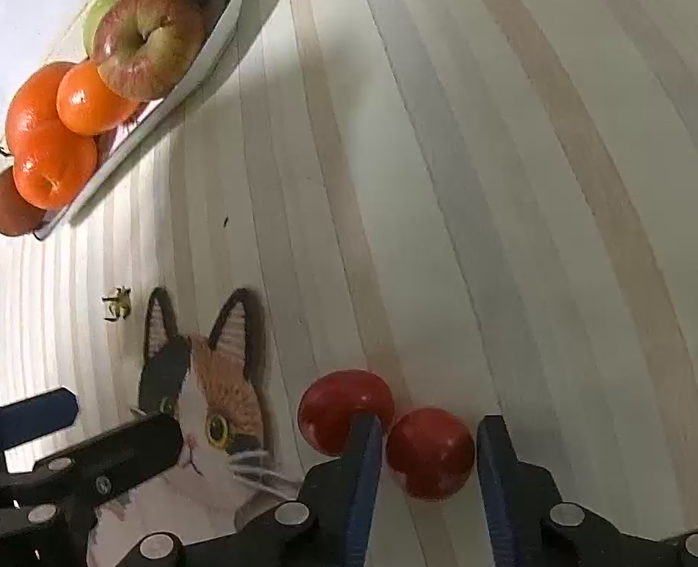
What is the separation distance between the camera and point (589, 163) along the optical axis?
119 millimetres

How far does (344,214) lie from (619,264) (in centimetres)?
9.6

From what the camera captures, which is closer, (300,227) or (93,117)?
(300,227)

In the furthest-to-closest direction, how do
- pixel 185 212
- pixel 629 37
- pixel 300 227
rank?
pixel 185 212, pixel 300 227, pixel 629 37

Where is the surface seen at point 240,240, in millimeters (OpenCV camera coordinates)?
(-47, -19, 193)

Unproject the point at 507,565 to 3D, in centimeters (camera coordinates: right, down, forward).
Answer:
(2.7, 5.1, 6.6)

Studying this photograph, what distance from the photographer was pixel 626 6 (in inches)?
4.59

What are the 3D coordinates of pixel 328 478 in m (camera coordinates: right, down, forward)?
(-0.006, 0.042, 0.092)

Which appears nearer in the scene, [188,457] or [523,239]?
[523,239]

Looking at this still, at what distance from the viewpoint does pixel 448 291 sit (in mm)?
139

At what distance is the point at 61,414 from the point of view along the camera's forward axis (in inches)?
6.79

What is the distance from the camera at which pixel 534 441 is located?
11.7 cm

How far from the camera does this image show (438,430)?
0.375ft

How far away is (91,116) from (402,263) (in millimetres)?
219

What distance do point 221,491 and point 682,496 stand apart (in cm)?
17.9

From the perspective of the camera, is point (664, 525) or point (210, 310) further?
point (210, 310)

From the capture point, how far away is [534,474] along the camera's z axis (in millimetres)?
85

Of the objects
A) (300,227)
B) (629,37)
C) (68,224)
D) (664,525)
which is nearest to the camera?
(664,525)

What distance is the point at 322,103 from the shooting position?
18.1 cm

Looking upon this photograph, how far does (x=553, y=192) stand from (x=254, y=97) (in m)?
0.150

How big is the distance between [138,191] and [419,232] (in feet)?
0.632

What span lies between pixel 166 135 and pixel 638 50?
244 mm

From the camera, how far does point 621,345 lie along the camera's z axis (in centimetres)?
10.8
